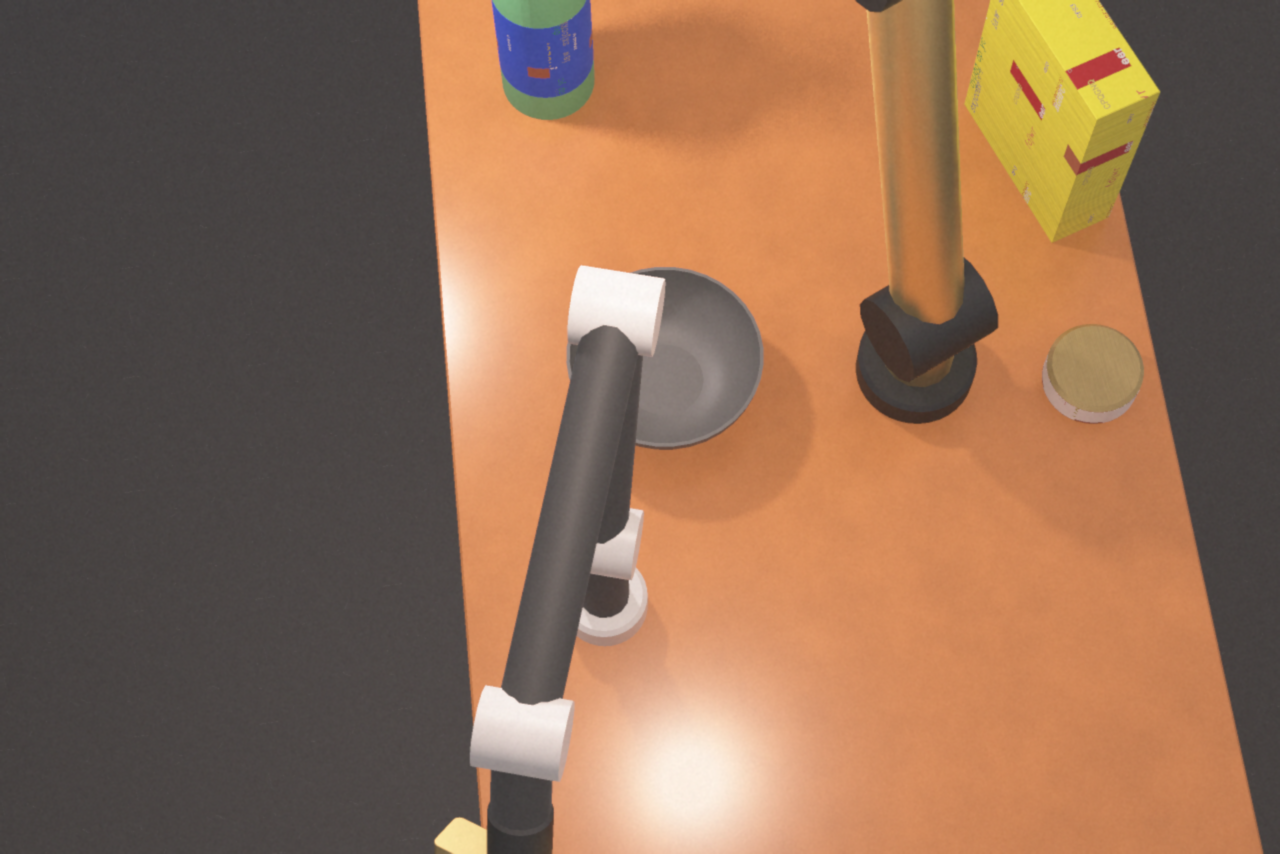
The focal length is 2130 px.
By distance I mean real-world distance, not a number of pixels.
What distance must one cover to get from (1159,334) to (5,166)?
65.27 inches

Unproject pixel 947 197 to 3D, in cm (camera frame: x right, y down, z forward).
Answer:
(23.7, -17.7, 163.5)

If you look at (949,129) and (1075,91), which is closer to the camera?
(949,129)

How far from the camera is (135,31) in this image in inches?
124.04

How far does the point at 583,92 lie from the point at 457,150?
13.0 centimetres

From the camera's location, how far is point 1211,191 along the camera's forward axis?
3031 mm

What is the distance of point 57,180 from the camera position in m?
3.055

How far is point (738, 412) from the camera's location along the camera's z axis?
5.985 feet

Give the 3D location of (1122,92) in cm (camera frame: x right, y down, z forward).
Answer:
(39.8, -27.6, 175.4)

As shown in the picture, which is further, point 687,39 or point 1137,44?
point 1137,44

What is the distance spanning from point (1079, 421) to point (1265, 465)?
109.7cm

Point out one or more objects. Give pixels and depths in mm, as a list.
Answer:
- box [1060,106]: 1801 mm

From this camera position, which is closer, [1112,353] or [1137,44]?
[1112,353]

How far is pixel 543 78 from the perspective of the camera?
1.934m

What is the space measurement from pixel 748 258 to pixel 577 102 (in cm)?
22.3

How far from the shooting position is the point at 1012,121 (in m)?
1.913

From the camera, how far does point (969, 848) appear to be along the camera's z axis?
173.6 cm

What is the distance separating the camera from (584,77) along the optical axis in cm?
196.8
